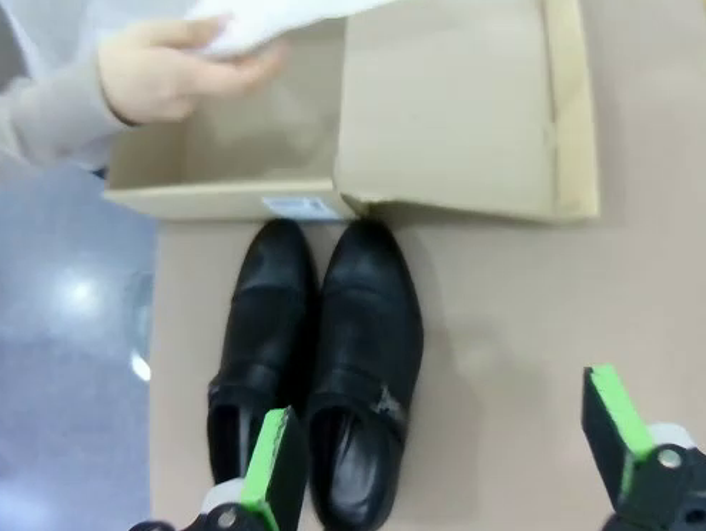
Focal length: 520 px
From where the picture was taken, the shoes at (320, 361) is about 408 mm away.
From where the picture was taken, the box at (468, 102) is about 410 mm away.
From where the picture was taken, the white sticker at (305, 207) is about 427 mm away.
